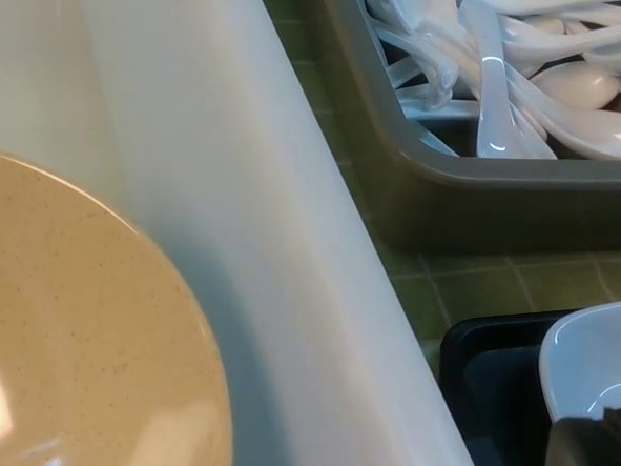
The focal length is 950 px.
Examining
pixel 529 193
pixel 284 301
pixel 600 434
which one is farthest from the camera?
pixel 529 193

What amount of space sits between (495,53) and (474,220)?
0.451 feet

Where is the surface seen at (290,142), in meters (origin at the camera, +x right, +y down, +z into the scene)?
(-0.007, -0.030, 0.310)

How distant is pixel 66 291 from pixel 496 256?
9.76 inches

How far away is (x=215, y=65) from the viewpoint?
13.75 inches

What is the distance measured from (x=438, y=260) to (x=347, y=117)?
89 mm

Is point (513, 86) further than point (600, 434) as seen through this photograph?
Yes

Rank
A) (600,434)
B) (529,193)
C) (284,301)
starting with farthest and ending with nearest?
(529,193) > (284,301) > (600,434)

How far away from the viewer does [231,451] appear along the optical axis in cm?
27.9

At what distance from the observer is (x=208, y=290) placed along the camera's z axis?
36.4cm

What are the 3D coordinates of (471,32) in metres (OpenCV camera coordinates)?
(0.092, -0.116, 0.552)

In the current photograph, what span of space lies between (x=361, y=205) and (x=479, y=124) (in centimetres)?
8.6

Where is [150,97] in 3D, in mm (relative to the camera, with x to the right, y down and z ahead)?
(-72, -61, 425)

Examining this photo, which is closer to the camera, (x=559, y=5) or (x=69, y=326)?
(x=69, y=326)

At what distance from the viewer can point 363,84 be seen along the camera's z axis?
16.75 inches

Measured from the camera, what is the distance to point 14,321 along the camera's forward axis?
335 millimetres

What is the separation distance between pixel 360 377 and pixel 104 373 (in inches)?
4.13

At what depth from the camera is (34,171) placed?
330mm

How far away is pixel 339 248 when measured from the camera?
0.283 metres

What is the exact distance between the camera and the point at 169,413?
0.982 ft

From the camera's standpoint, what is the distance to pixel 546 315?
18.36 inches

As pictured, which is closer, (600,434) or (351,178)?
(600,434)

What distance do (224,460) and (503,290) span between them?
243 mm
